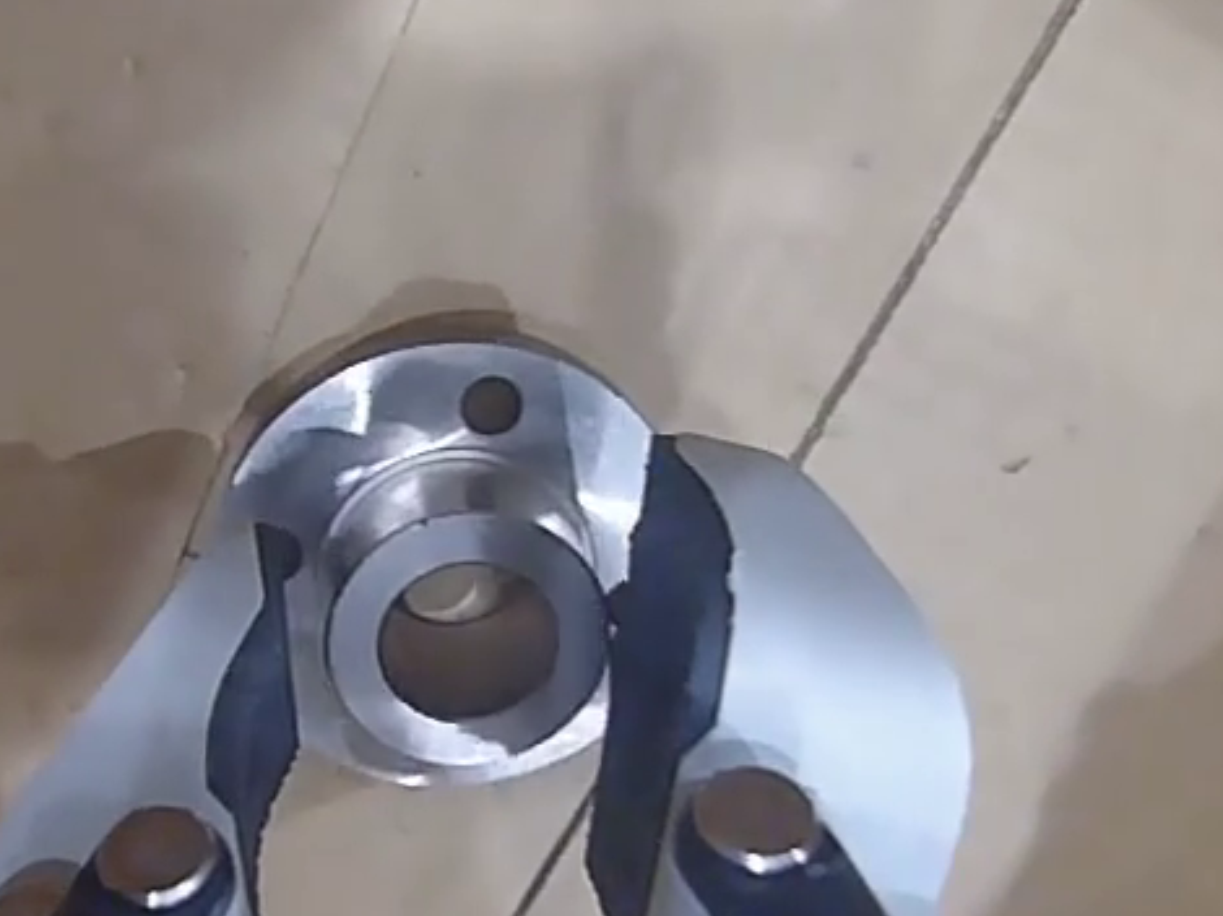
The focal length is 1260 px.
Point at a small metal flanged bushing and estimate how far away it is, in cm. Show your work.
Pixel: (454, 498)
Endpoints: (389, 778), (460, 342)
Size in pixels = sqrt((460 - 389)**2 + (778 - 342)**2) = 442 px
Physical size ~ 4.9 cm
Distance = focal length * physical size / size in pixels = 1260 * 4.9 / 442 = 14.0 cm
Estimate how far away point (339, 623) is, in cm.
13.2
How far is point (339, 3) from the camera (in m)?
0.123
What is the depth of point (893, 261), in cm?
13.9
